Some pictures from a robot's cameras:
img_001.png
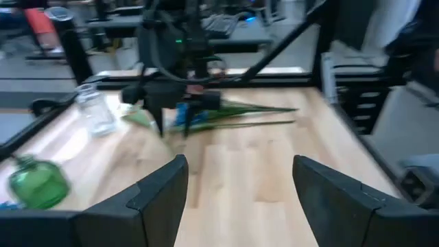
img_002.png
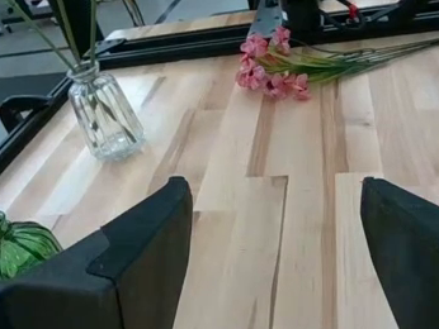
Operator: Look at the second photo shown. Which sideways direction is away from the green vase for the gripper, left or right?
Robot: right
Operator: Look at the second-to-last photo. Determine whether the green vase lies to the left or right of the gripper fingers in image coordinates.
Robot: left
